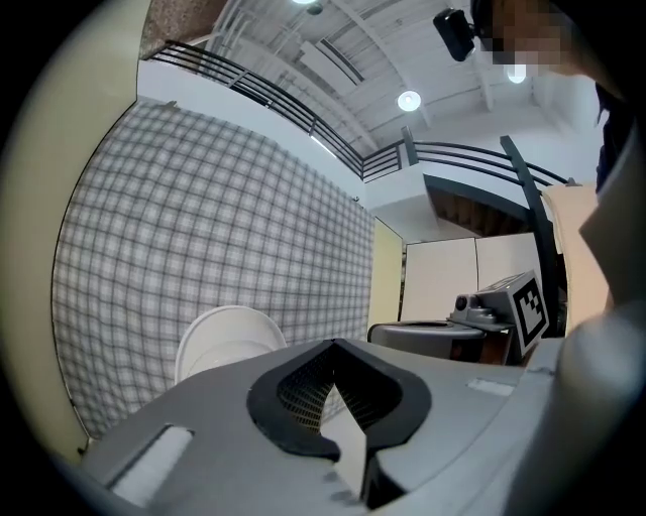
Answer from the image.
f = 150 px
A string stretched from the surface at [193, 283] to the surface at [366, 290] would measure 113.5 cm.
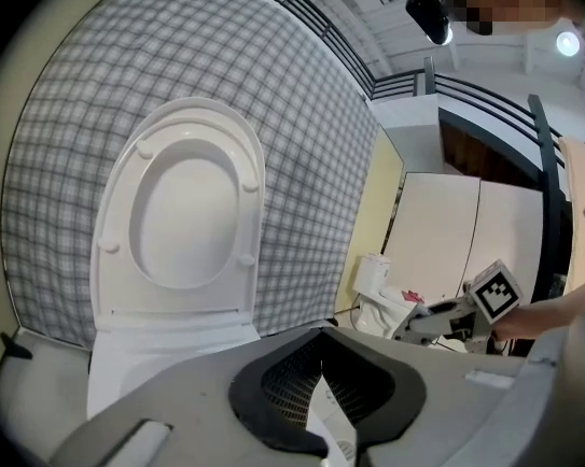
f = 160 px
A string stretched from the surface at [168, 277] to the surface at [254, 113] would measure 64.9 cm.
